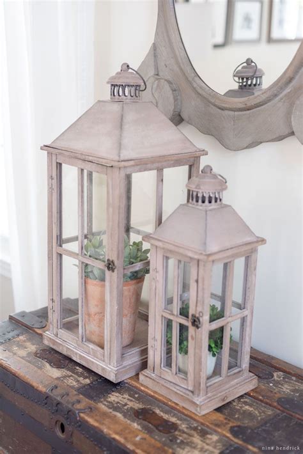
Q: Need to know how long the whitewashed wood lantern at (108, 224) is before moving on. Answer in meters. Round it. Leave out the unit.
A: 0.60
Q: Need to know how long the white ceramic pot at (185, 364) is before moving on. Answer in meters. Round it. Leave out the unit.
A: 0.07
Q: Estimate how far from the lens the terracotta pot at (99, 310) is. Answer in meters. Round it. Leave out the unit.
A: 1.83
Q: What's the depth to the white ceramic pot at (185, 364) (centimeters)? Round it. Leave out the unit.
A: 174
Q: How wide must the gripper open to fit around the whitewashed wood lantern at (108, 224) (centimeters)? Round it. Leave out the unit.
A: 20
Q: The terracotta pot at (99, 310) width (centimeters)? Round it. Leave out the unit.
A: 15
